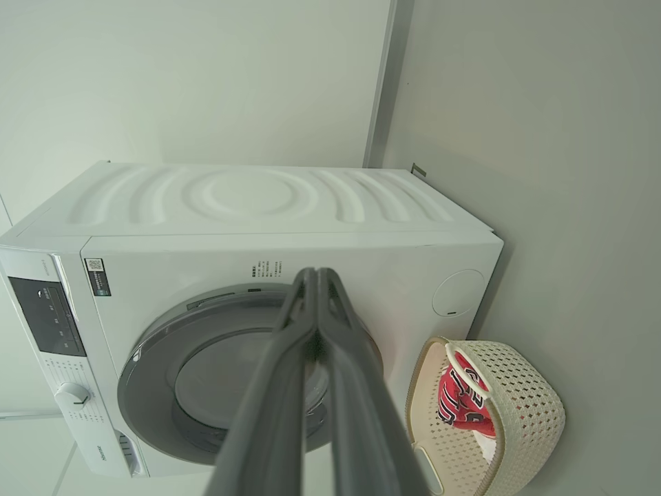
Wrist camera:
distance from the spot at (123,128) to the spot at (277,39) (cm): 44.1
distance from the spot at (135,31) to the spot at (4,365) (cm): 130.8
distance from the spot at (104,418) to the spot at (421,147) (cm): 91.8
